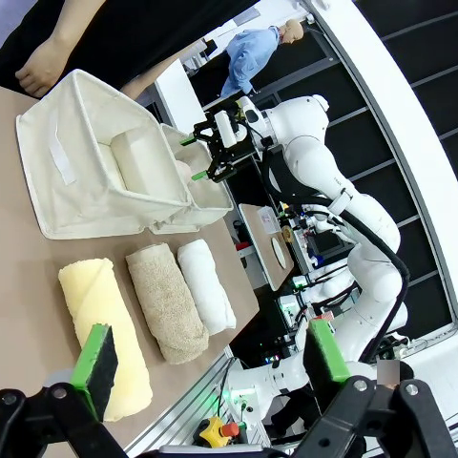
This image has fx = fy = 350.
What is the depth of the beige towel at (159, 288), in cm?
59.5
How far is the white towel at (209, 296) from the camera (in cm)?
78.7
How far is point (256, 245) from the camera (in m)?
2.20
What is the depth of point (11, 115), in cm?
47.4
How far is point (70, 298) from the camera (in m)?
0.42
